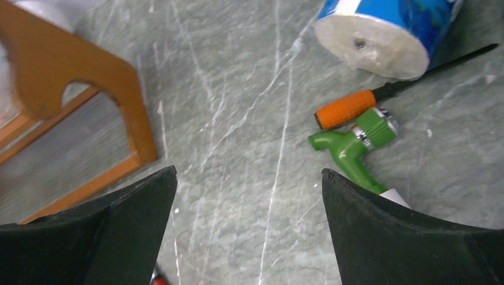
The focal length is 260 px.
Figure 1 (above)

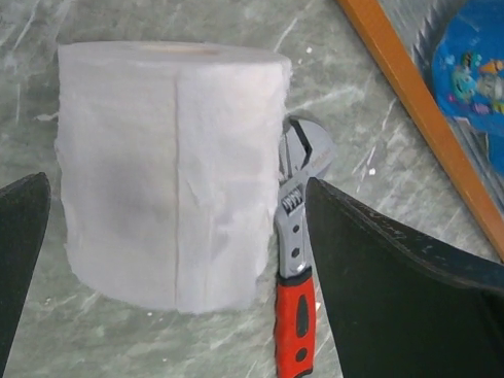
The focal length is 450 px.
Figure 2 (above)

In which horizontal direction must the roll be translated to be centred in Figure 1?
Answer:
left
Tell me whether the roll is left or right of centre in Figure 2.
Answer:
left
